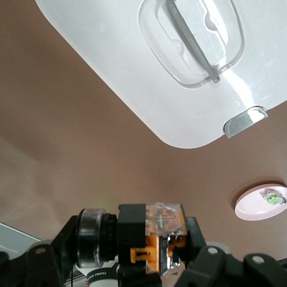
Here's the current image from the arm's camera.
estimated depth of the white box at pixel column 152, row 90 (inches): 12.0
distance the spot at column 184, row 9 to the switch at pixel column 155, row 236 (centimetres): 22.9
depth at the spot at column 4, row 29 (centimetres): 38.4
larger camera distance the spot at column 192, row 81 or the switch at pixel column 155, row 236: spot at column 192, row 81
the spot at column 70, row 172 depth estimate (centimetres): 60.7
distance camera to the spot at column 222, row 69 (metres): 0.288
